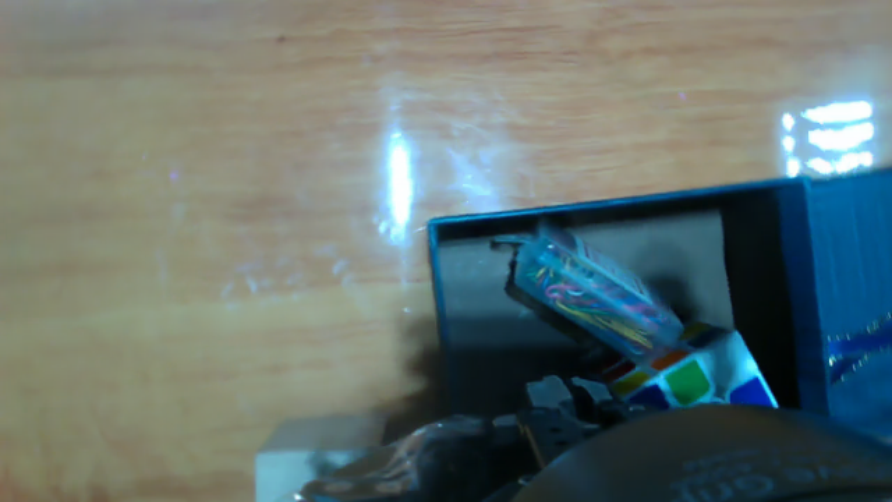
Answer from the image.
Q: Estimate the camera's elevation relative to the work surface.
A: 30.6 centimeters
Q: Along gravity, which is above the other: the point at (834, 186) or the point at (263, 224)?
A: The point at (834, 186)
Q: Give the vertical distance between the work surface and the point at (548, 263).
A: 5.2 centimeters
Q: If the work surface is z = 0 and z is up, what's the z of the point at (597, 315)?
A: 4.7 centimeters
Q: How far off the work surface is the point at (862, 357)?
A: 3.4 centimeters
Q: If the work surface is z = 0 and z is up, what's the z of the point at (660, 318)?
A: 5.0 centimeters
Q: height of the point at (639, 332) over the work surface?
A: 4.9 centimeters
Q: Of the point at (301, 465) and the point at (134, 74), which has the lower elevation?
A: The point at (134, 74)
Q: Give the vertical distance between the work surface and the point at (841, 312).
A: 3.3 centimeters
